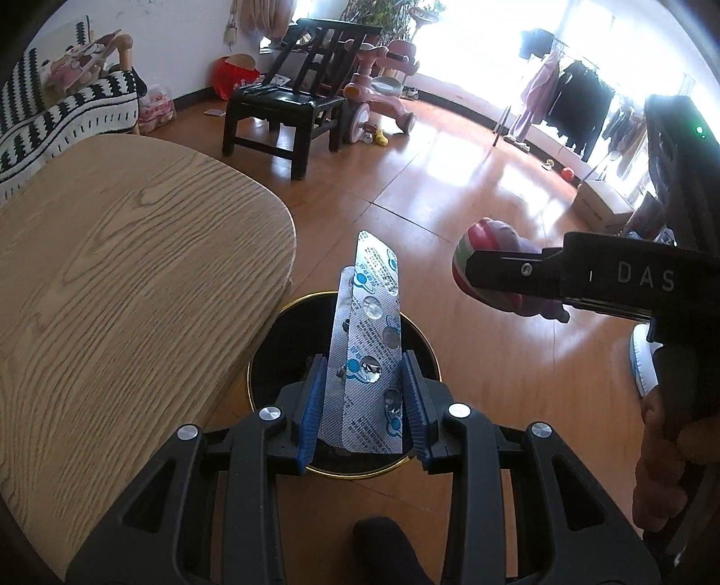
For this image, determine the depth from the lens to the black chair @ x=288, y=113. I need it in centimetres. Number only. 80.2
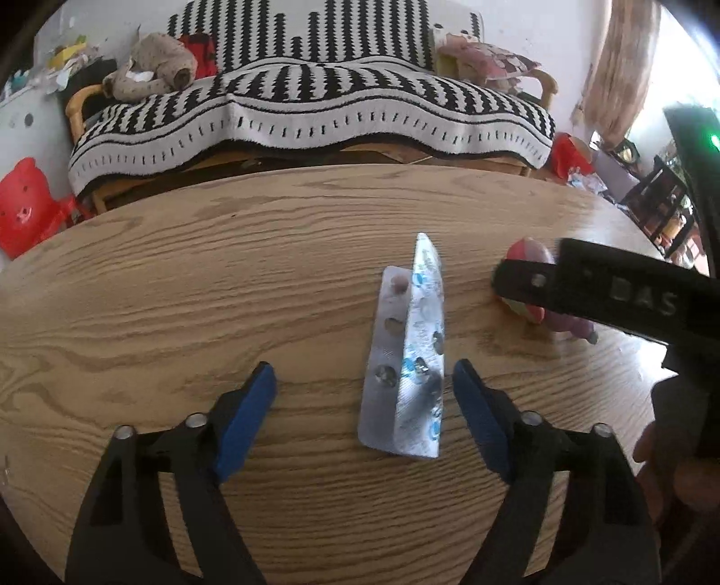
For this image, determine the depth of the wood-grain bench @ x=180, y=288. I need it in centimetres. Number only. 14.9
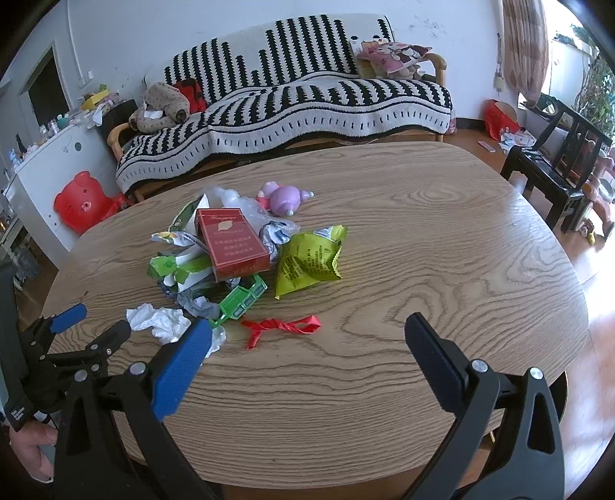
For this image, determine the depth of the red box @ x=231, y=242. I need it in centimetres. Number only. 22.6
